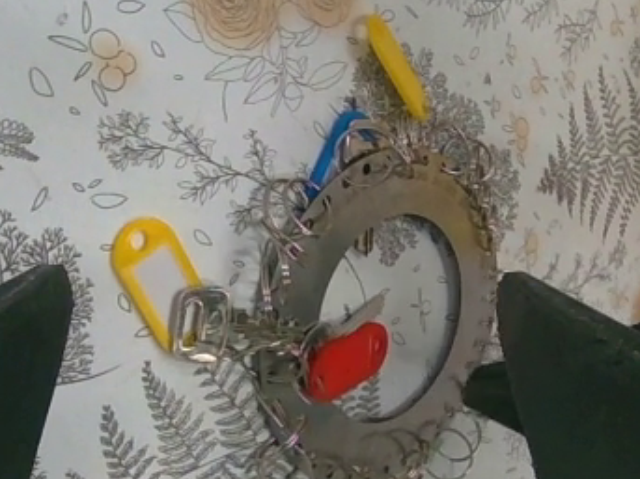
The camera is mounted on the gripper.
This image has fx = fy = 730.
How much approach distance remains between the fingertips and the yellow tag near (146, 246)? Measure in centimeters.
5.0 cm

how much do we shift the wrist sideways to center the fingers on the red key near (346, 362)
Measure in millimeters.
Right: 23 mm

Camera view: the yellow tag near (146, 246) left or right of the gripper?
Left

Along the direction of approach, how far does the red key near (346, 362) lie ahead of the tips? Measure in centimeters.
4.8 cm

